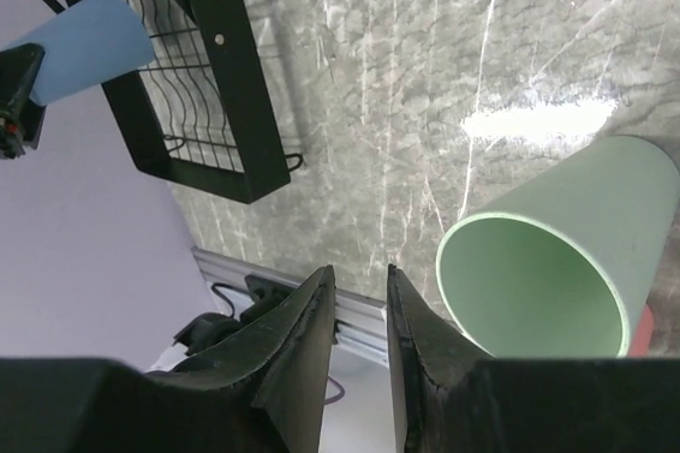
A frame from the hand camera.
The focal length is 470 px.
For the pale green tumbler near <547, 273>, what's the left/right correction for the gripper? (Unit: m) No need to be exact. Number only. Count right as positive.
0.10
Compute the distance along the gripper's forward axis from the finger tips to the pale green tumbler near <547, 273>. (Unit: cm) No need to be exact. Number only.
6
